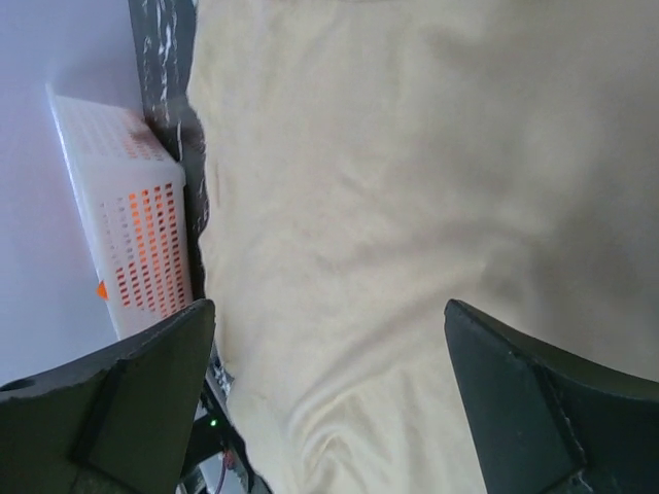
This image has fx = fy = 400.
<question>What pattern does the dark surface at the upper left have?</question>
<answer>It has pale, irregular veins and specks, like marble.</answer>
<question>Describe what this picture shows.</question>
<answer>A gripper's two dark fingers are held over a wrinkled cream cloth spread on a dark marbled surface, with a white basket with slots, holding something orange, off to the left.</answer>
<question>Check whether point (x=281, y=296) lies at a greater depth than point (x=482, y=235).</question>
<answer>yes</answer>
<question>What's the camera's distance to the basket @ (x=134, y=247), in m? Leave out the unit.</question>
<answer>0.446</answer>
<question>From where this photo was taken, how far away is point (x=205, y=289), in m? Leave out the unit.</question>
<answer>0.511</answer>
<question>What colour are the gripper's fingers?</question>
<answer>The gripper's fingers are black.</answer>
